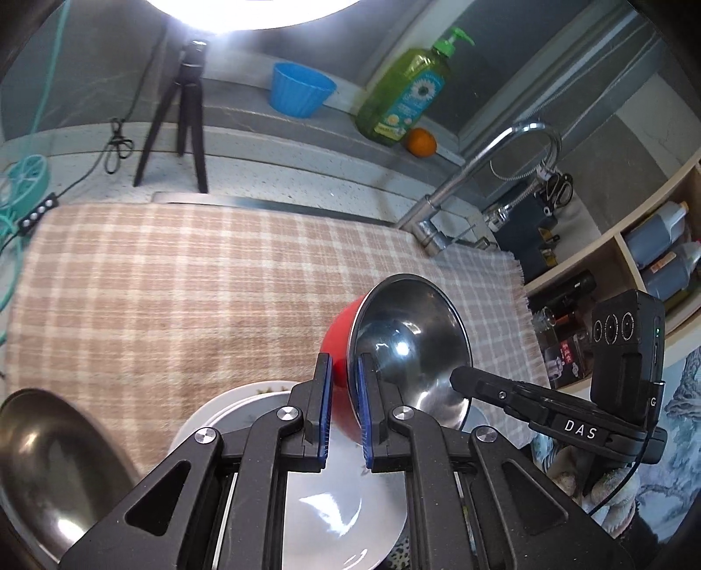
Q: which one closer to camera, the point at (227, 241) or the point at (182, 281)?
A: The point at (182, 281)
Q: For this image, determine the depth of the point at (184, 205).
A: Roughly 25.9cm
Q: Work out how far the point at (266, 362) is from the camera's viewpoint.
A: Roughly 23.0cm
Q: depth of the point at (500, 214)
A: Roughly 45.1cm
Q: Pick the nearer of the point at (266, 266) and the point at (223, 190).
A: The point at (266, 266)
